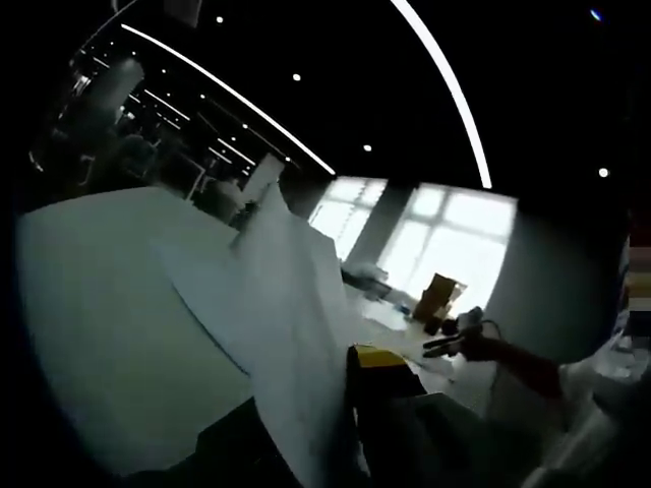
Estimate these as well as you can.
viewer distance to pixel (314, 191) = 541.2 cm
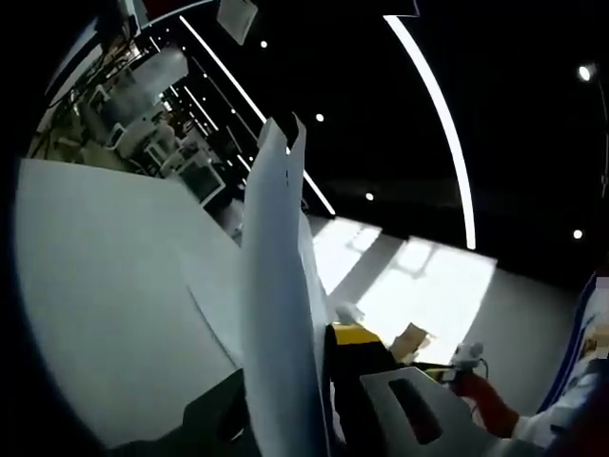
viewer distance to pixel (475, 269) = 220.4 cm
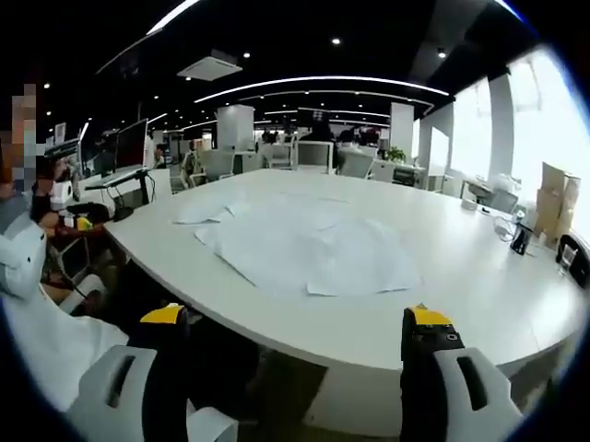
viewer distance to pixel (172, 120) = 476.4 cm
